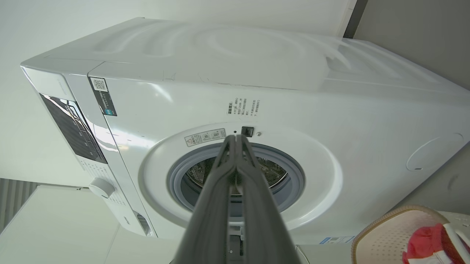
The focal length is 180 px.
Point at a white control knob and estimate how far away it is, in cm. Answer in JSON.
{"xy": [100, 187], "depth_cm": 42.4}
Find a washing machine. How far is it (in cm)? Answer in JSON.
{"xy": [157, 86], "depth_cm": 26.0}
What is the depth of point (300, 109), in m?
0.284
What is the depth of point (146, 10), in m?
0.691
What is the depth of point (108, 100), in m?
0.276
